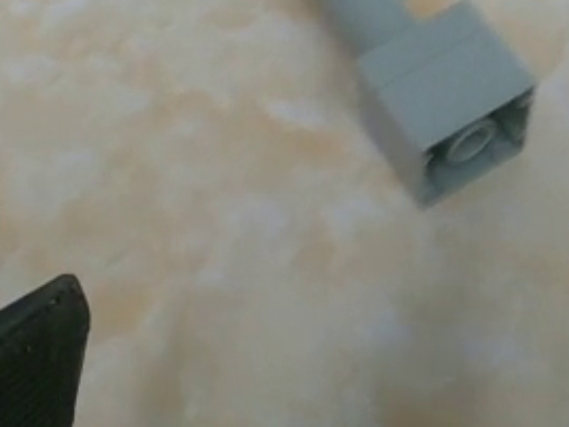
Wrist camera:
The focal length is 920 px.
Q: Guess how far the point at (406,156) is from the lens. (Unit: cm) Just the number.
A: 21.3
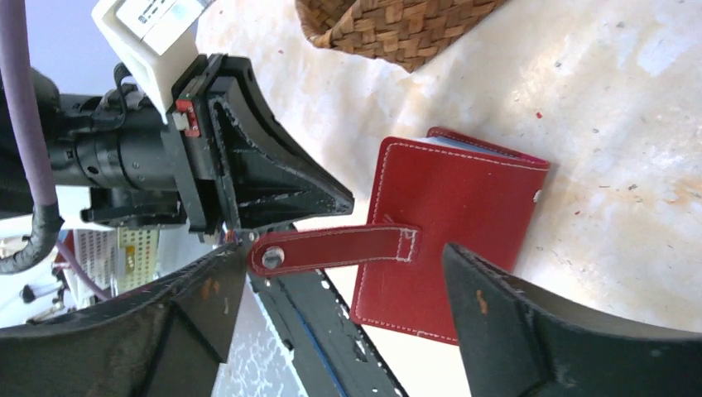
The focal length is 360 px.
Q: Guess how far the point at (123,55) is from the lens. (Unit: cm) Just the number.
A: 15.5
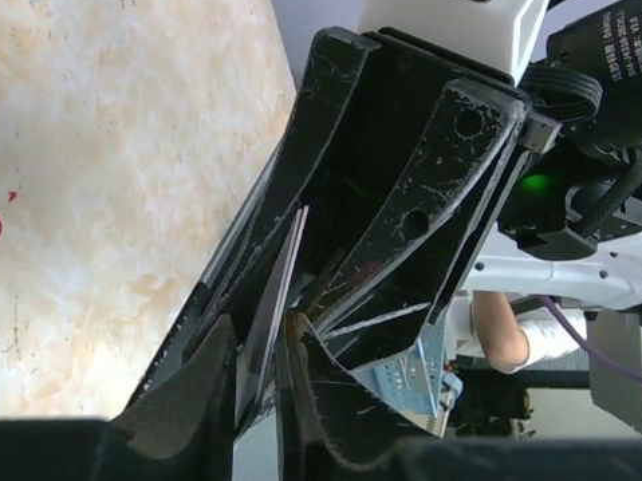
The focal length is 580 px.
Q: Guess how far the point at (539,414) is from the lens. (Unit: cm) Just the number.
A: 541.9
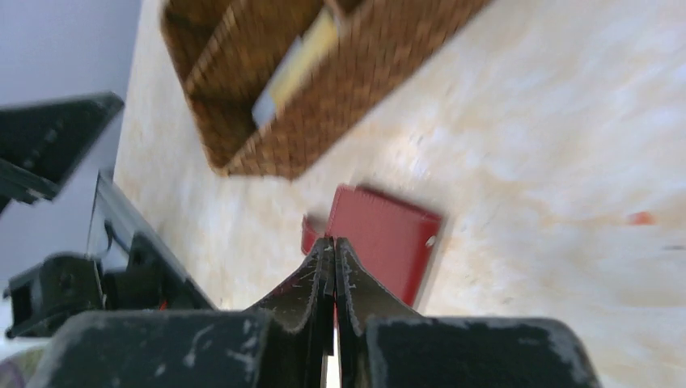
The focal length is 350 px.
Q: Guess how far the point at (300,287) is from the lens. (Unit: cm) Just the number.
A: 9.1
